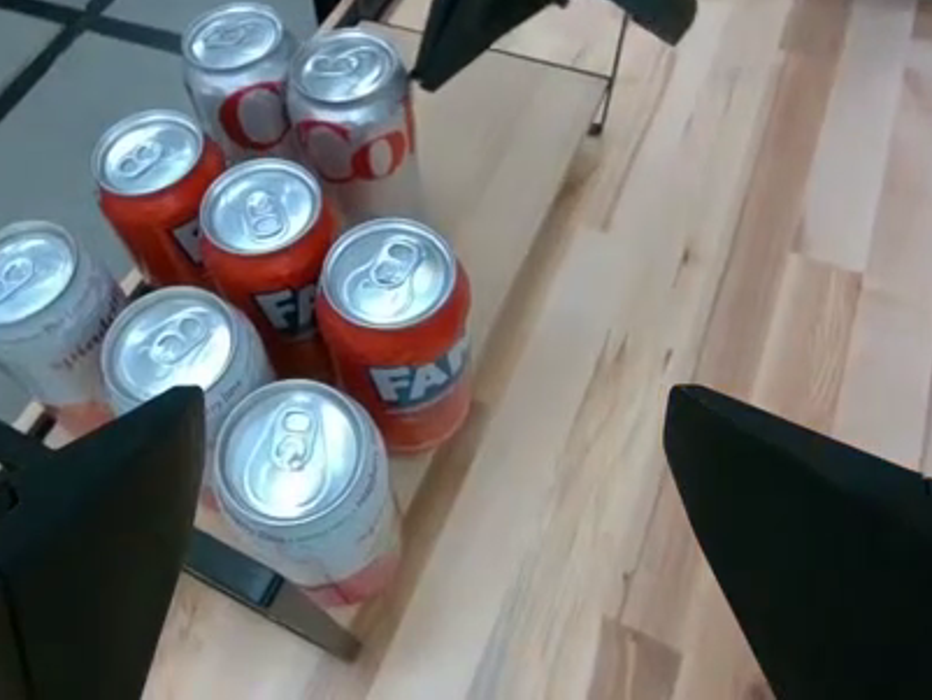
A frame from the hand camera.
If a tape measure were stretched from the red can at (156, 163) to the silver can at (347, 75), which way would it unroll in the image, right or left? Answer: right
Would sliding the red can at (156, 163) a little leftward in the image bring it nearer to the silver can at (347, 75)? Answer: no
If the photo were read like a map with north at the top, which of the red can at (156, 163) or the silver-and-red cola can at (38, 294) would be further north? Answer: the red can
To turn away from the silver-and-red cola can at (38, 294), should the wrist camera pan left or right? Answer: right
